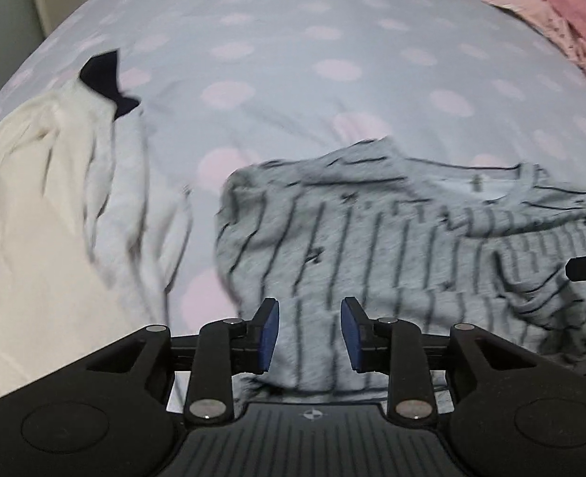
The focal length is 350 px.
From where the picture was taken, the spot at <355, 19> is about 61.0 centimeters away.
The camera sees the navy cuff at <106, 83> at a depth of 37.6 centimeters.
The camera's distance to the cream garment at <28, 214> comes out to 23.4 centimeters.
